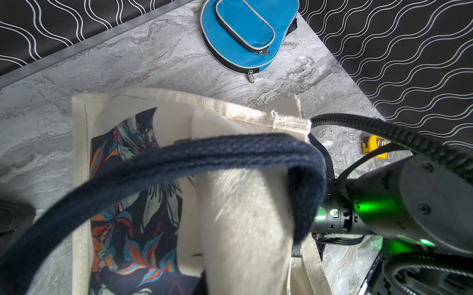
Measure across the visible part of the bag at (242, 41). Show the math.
Actual size ≈ 18.9 cm
Edge pixels: (204, 41), (283, 41)
Apparent size = 283 - 204 = 79 px
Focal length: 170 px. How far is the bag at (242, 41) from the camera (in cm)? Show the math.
Depth = focal length · actual size / apparent size = 170 · 18.9 / 79 = 40.7 cm
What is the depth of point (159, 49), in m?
0.359
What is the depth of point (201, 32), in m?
0.390
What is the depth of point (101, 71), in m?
0.320
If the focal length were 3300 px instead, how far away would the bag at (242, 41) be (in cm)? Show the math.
Depth = focal length · actual size / apparent size = 3300 · 18.9 / 79 = 789.5 cm
